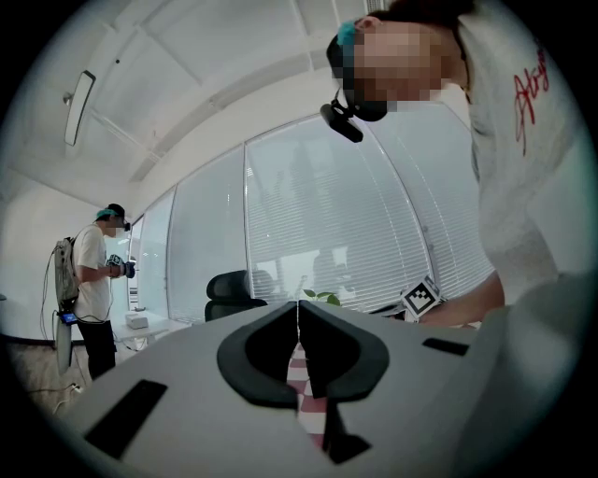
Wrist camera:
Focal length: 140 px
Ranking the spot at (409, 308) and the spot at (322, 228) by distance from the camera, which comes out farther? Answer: spot at (322, 228)
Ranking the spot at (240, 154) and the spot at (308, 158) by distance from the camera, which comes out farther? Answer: spot at (240, 154)
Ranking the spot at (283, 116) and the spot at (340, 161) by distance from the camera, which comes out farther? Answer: spot at (283, 116)
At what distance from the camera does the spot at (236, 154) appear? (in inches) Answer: 47.2
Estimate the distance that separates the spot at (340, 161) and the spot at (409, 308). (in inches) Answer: 37.3
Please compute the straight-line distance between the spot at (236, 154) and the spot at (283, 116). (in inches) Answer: 23.7
